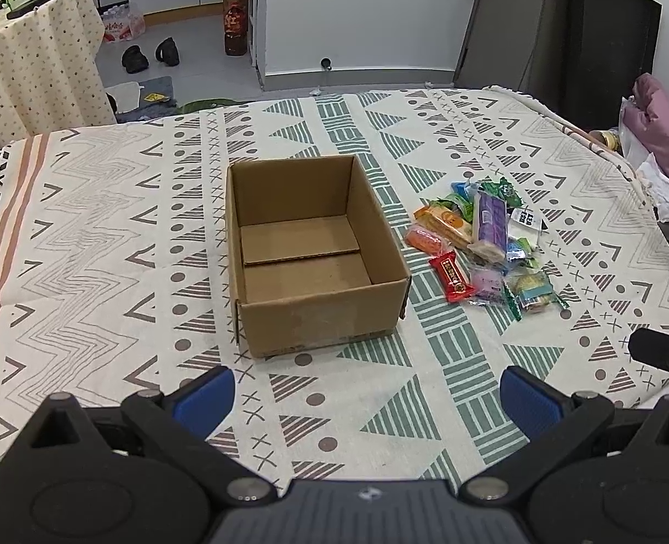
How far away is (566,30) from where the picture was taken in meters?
0.704

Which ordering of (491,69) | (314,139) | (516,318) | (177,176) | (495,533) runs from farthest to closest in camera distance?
(491,69) → (314,139) → (177,176) → (516,318) → (495,533)

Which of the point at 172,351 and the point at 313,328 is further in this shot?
the point at 172,351

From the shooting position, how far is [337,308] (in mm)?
353

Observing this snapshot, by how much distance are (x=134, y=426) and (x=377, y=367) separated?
34.4 centimetres

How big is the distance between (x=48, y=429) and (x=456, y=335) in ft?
1.360

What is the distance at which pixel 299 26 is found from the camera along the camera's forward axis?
1430mm

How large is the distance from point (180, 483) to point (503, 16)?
1800mm

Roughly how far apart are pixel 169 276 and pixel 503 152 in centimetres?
57.7

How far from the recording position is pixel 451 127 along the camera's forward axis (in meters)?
0.696

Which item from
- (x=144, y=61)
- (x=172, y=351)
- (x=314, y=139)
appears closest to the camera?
(x=172, y=351)

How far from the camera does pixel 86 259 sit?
0.473m

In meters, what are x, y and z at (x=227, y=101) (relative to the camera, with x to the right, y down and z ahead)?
(-0.453, -0.700, 1.545)

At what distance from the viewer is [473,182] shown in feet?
1.987

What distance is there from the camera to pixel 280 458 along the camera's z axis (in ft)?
1.127

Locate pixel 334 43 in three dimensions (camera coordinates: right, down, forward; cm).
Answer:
(-1.5, -96.4, 153.0)

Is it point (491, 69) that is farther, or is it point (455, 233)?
point (491, 69)

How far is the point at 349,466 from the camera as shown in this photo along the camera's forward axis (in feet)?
1.129

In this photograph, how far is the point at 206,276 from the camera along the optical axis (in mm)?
467

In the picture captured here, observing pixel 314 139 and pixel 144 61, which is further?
pixel 144 61

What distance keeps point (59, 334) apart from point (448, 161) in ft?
2.037

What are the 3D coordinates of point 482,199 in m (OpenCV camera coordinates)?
(0.197, -0.099, 0.517)

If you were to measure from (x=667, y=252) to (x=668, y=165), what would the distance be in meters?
0.280
